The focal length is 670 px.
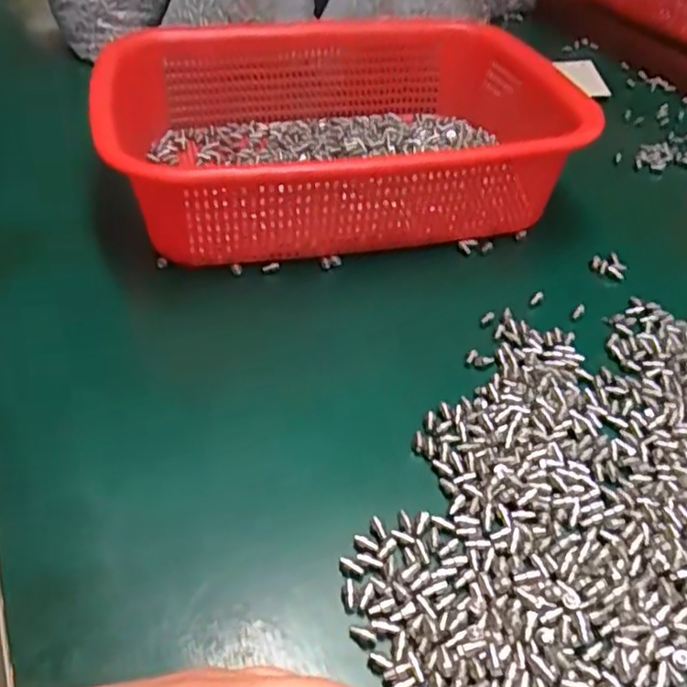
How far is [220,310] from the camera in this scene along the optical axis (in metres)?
0.38

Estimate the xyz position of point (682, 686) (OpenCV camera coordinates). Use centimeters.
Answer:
(11.2, 11.3, 22.4)

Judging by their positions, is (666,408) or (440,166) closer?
(666,408)

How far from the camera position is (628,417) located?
311 mm

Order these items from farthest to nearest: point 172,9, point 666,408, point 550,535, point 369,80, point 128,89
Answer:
1. point 172,9
2. point 369,80
3. point 128,89
4. point 666,408
5. point 550,535

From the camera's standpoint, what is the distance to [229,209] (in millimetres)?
347

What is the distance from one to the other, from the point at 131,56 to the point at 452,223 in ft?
0.79

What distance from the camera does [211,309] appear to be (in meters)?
0.38

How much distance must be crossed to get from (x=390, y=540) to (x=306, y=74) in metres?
0.36

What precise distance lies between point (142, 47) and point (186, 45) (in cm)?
3.3

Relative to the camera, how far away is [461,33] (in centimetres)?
50.1

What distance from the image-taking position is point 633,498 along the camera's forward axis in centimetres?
27.8

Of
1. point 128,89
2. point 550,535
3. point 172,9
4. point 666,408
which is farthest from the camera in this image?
point 172,9

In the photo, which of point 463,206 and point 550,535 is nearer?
point 550,535

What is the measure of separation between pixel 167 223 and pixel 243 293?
0.06m

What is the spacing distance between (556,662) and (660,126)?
0.46 meters

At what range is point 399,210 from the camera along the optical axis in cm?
37.8

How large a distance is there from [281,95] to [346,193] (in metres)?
0.19

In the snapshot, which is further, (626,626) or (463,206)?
(463,206)

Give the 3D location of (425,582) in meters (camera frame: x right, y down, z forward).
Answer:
(0.030, 0.088, 0.247)

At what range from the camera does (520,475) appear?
28.0cm

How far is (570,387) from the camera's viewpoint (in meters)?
0.32

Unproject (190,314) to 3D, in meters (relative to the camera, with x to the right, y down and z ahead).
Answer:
(-0.087, -0.016, 0.380)
